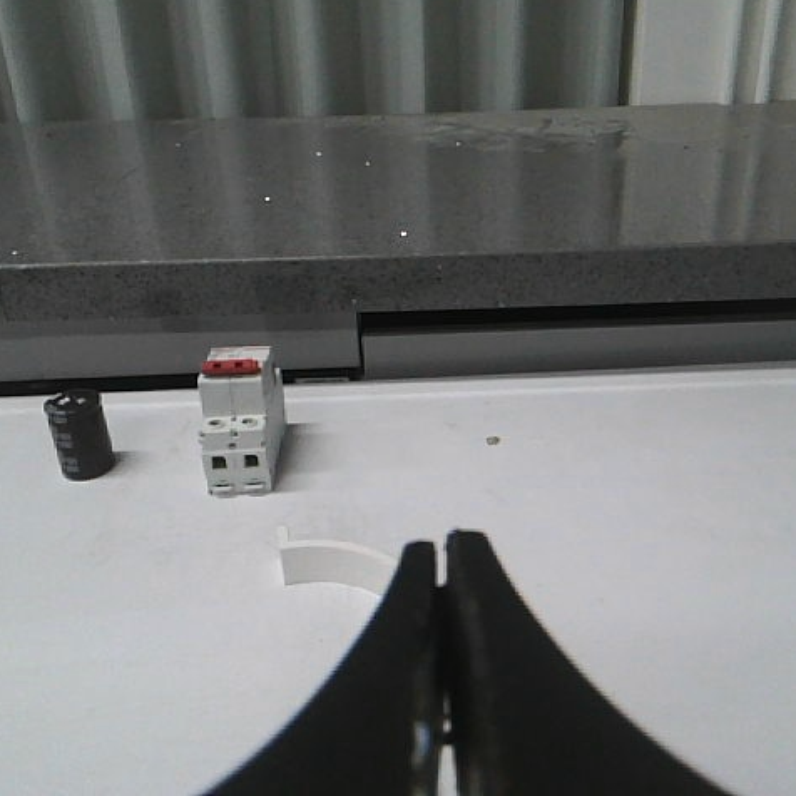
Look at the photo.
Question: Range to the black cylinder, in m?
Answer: 0.465 metres

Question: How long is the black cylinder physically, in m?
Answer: 0.054 metres

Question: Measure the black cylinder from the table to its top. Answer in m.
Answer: 0.052 metres

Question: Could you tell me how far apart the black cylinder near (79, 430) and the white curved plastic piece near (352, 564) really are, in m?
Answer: 0.184 metres

